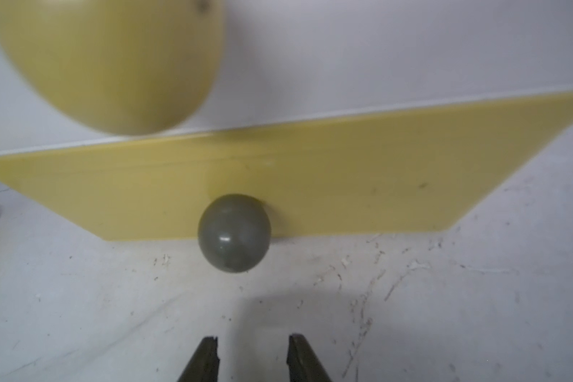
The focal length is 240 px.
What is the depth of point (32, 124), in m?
0.070
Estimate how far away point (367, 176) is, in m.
0.081
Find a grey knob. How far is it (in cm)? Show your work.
Location: (234, 230)
Edges: (198, 233), (270, 233)
Apparent size = 270 - 198 = 72 px
Real size ≈ 2.7 cm
Distance from the camera = focal length × real size / apparent size = 240 × 2.7 / 72 = 9.0 cm
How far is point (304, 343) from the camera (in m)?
0.086
